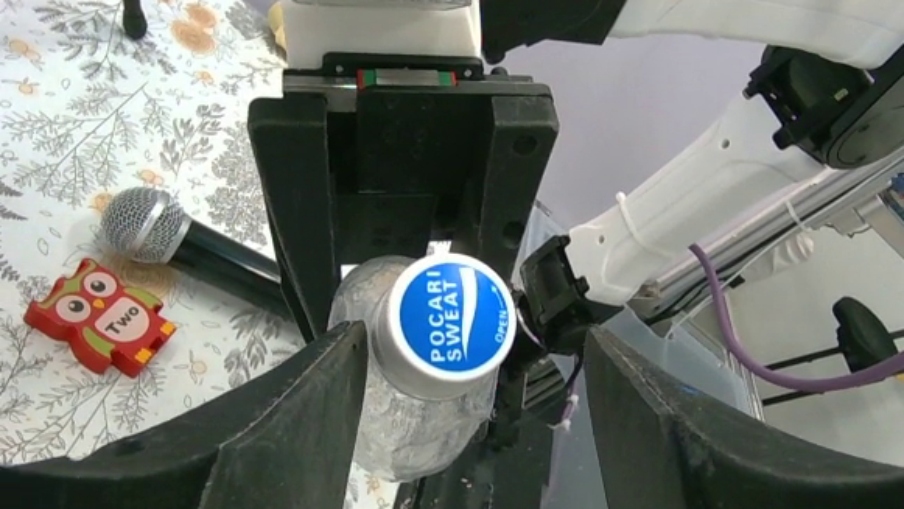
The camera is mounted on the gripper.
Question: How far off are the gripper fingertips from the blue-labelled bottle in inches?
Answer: 0.8

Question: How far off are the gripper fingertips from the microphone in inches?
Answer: 12.5

